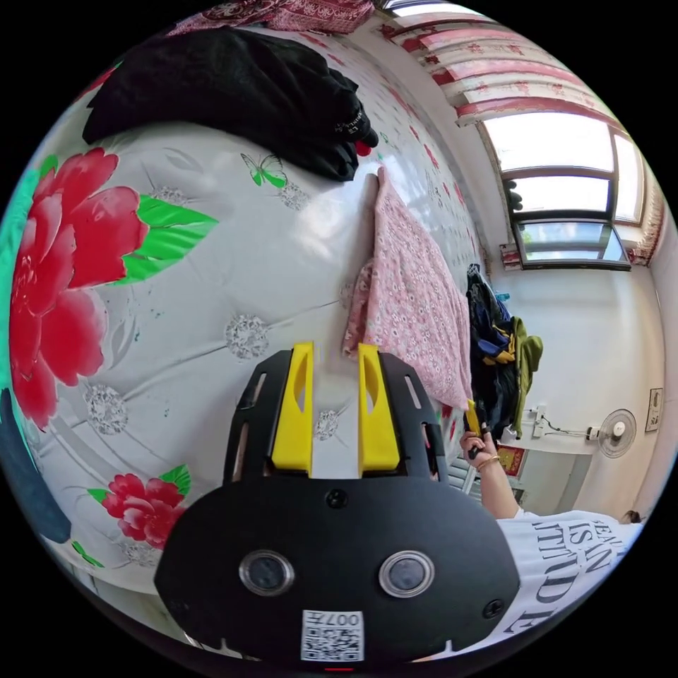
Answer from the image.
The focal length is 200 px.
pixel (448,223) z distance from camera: 76cm
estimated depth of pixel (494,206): 147cm
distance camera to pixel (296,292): 21cm
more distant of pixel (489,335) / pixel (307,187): pixel (489,335)
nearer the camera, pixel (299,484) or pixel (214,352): pixel (299,484)
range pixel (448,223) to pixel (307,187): 87cm
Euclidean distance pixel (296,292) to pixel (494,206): 263cm
